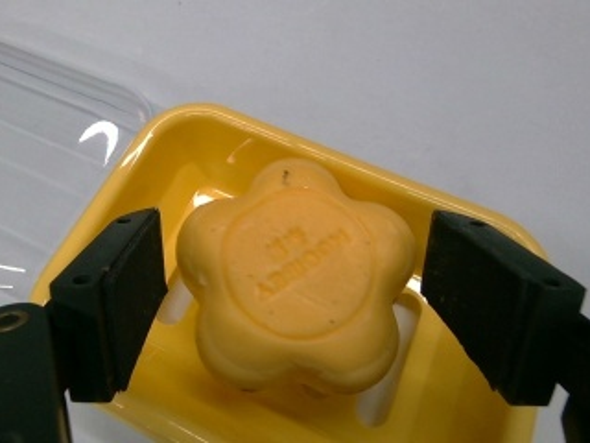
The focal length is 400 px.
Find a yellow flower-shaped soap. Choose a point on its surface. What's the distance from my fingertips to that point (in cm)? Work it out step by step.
Where the fingertips would meet: at (291, 244), depth ~ 11.2 cm
Yellow flower-shaped soap: at (295, 253), depth ~ 9.9 cm
Ahead = object depth - fingertip depth = 9.9 - 11.2 = -1.3 cm
Right of the fingertips ~ 0.0 cm
Down from the fingertips ~ 0.2 cm
Total distance = sqrt(ahead**2 + right**2 + down**2) = sqrt((-1.3)**2 + 0.0**2 + 0.2**2) = 1.3 cm
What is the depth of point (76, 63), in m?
0.183
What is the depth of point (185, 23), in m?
0.192
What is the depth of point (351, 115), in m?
0.171
